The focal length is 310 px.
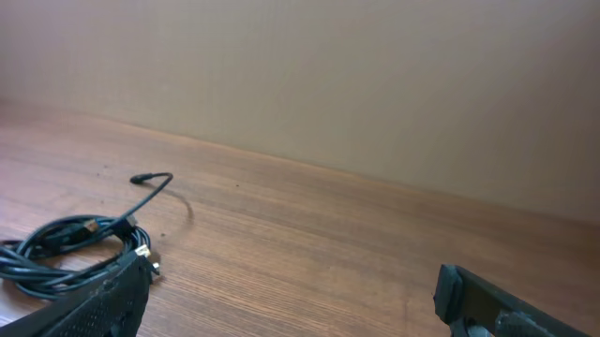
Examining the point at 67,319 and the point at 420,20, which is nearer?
the point at 67,319

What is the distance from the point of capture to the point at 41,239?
0.320 m

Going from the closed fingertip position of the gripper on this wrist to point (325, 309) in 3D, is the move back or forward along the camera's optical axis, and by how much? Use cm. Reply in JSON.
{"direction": "forward", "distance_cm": 22.1}

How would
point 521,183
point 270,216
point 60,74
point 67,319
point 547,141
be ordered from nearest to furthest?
1. point 67,319
2. point 270,216
3. point 547,141
4. point 521,183
5. point 60,74

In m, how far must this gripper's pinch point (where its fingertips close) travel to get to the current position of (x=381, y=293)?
0.289

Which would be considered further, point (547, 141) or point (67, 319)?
point (547, 141)

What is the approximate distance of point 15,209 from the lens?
393 millimetres

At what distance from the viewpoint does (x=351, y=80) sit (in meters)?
0.568

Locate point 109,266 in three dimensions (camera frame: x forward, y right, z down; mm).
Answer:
(302, -188, 99)

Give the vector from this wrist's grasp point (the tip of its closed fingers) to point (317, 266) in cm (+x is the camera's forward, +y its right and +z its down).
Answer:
(27.8, 2.5, 8.6)

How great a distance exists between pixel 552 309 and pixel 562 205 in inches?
11.70

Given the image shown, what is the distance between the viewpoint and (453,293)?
8.8cm

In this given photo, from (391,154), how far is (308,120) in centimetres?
17.8

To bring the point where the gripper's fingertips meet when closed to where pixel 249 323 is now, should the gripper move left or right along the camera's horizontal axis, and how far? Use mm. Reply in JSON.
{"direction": "left", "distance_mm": 45}

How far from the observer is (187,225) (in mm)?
411

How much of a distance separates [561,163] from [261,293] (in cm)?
56.7

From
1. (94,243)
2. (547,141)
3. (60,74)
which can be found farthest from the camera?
(60,74)

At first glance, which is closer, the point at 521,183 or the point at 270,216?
the point at 270,216

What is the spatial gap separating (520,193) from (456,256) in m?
0.261

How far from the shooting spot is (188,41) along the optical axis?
2.012ft

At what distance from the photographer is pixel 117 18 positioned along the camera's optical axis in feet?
2.069

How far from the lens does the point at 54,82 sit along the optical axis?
2.395ft

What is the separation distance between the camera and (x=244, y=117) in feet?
2.125

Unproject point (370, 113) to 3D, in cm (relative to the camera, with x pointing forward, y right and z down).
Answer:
(58.3, 14.2, -10.4)

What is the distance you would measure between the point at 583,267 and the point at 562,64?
313 millimetres

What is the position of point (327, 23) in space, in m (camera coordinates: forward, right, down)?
(0.541, 0.055, -0.258)

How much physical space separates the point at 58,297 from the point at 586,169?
2.545 ft
